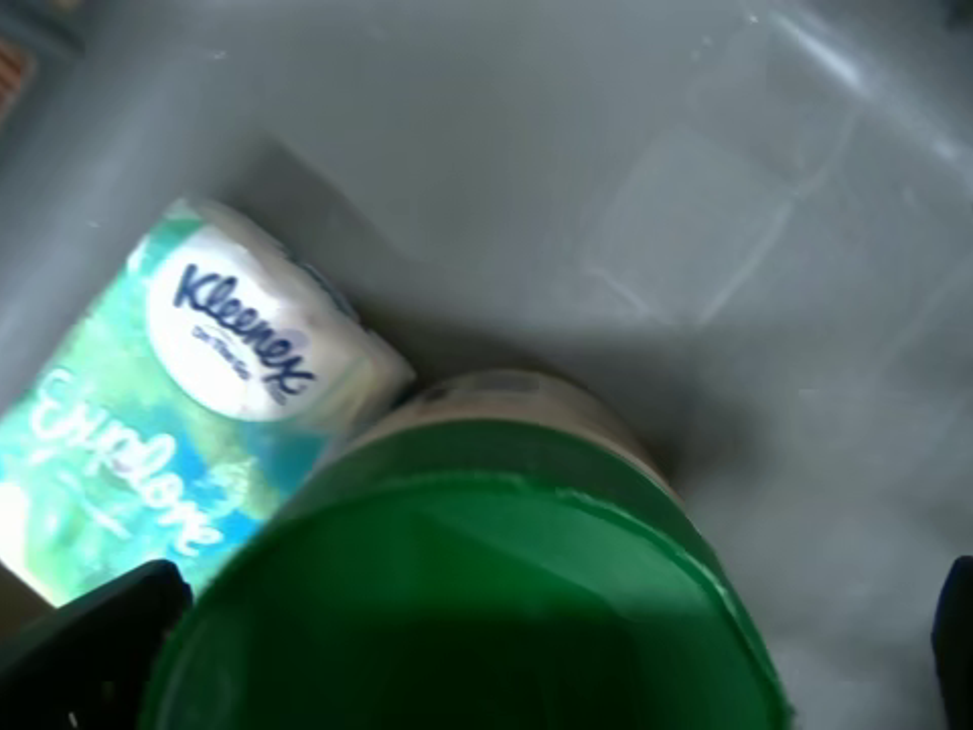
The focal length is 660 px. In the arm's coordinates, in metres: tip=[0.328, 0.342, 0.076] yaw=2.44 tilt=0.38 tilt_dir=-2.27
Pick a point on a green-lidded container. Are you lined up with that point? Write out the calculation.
Green-lidded container: pixel (479, 587)
Spot straight below the gripper: (536, 600)
Offset right in the picture ≈ -0.005 m
Offset up in the picture ≈ 0.014 m
Picture right, in the arm's axes = (cos(yaw), sin(yaw)) = (cos(2.44), sin(2.44)) = (-0.764, 0.645)
Picture up, in the arm's axes = (-sin(yaw), cos(yaw)) = (-0.645, -0.764)
Move = offset right × picture right + offset up × picture up = -0.005 × (-0.764, 0.645) + 0.014 × (-0.645, -0.764) = (-0.005, -0.014) m
Goal = tip + move = (0.328, 0.342) + (-0.005, -0.014) = (0.323, 0.328) m
Length of the move = √((-0.005)² + (-0.014)²) = 0.015 m
Lined up (within 0.02 m)? 0.015 < 0.02, so yes
